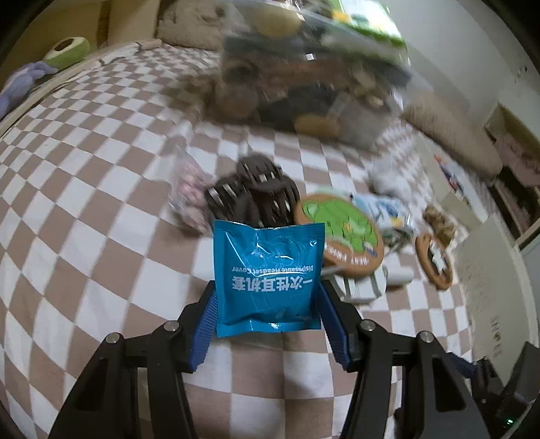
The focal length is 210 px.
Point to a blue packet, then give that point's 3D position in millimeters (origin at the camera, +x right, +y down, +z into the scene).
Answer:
[268,277], at (-1, 30, 104)

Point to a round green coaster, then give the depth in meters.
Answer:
[340, 233], 0.176 meters

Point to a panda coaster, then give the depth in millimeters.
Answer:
[435, 262], 224 millimeters

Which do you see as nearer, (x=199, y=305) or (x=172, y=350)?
(x=172, y=350)

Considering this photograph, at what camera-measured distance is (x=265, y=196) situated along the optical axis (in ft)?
0.531

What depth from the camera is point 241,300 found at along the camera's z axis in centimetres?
10.2

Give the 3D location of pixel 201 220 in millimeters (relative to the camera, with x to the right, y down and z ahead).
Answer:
(-54, 0, 159)

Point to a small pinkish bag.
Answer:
(188, 195)

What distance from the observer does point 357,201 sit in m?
0.253

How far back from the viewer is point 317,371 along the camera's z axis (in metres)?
0.122

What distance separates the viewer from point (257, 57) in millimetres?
218

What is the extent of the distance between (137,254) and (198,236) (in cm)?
5.3

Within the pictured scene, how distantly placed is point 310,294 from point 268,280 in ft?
0.085

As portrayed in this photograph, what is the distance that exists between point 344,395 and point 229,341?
0.101 m

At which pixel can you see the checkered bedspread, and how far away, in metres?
(99, 188), 0.151 metres

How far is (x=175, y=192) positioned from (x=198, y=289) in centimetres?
7.7

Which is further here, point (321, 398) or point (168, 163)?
point (168, 163)

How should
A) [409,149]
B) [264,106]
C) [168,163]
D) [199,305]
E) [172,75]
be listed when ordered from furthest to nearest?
[409,149] → [172,75] → [264,106] → [168,163] → [199,305]

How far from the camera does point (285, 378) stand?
0.114 meters

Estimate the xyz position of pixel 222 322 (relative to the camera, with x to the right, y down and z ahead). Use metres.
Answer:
(-0.026, 0.056, 0.103)

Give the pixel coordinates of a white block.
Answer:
[365,288]

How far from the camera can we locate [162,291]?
12.6 cm

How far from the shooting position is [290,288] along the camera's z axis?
106mm
